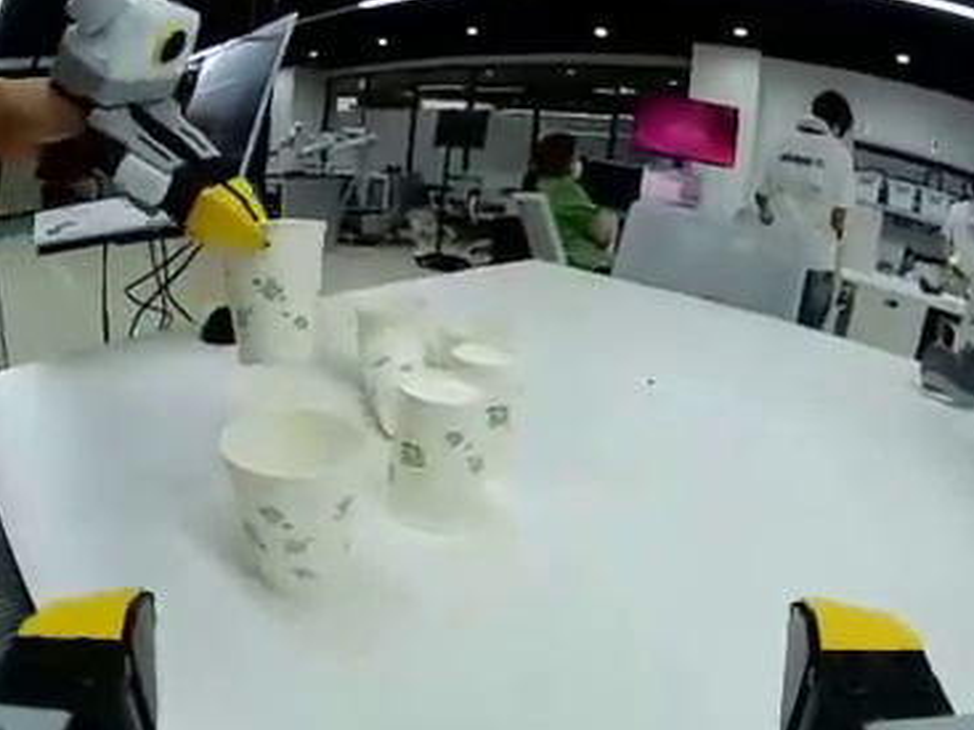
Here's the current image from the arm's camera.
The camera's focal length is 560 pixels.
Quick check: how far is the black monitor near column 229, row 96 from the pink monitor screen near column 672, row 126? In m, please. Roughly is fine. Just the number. 2.73
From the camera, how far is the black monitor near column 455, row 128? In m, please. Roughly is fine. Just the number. 4.48
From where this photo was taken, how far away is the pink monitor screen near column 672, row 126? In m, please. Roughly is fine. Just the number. 2.80
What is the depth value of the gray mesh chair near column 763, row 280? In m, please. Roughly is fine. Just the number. 1.07
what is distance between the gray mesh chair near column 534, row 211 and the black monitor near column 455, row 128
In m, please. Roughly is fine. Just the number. 2.65
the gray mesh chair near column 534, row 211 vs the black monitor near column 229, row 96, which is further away gray mesh chair
